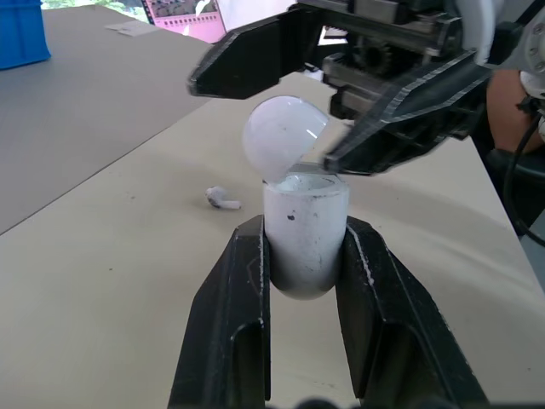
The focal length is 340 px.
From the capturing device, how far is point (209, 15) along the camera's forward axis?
1.09 metres

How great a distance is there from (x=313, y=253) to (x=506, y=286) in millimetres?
291

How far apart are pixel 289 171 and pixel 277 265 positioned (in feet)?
0.07

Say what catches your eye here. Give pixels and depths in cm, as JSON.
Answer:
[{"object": "white earbud case", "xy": [304, 256], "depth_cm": 7.6}]

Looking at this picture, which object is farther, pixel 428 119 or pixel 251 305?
pixel 428 119

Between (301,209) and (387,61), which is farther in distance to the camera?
(387,61)

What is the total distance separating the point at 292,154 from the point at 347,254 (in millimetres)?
26

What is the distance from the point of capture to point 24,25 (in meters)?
0.40

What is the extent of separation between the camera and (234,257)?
72 millimetres

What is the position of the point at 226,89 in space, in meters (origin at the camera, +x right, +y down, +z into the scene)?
(-0.019, -0.047, 0.140)

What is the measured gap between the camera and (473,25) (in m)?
0.12

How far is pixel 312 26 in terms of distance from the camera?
0.483ft

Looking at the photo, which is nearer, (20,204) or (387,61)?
(387,61)

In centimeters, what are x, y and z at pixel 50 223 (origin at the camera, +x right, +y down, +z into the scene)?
(-15.3, 1.4, 22.9)

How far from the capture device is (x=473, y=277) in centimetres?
28.5

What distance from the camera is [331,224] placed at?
0.248ft

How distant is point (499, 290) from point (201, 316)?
0.30 m

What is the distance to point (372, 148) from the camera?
0.09 m
